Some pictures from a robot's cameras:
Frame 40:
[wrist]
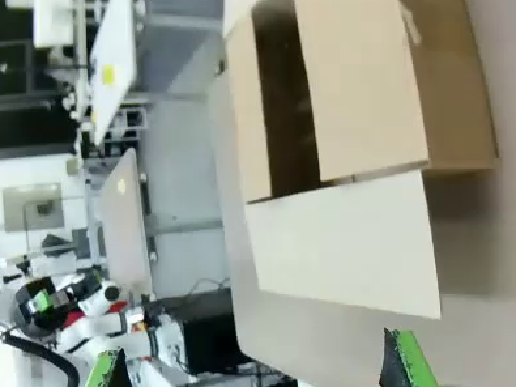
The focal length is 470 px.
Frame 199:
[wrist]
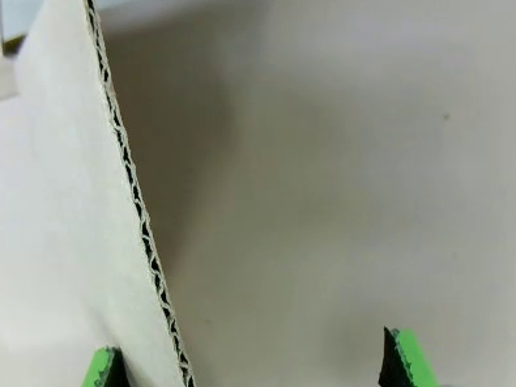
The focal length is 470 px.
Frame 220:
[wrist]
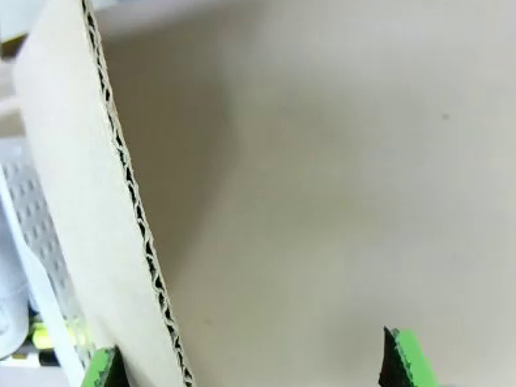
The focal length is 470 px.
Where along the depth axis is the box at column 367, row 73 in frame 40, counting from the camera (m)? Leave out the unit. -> 0.403
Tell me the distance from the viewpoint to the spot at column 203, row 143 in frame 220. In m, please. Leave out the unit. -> 0.275
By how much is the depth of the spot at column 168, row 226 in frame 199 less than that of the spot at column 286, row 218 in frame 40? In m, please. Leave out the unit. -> 0.277
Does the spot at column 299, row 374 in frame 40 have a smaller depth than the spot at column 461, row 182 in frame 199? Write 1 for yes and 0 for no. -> 0
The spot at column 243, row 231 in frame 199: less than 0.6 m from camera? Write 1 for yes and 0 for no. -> 1
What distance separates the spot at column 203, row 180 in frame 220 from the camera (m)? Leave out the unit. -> 0.280
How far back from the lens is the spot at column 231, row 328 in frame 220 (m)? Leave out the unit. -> 0.301
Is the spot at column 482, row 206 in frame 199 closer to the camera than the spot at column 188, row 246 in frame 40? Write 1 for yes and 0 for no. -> 1
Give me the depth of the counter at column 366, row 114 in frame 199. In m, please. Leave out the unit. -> 0.267
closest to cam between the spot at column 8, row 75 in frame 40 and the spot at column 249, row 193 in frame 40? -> spot at column 249, row 193 in frame 40
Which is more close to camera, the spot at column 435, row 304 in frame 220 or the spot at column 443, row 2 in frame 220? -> spot at column 443, row 2 in frame 220
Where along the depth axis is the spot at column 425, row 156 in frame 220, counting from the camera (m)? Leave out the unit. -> 0.270
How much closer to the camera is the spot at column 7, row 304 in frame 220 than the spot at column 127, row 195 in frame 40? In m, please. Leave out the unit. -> 1.777
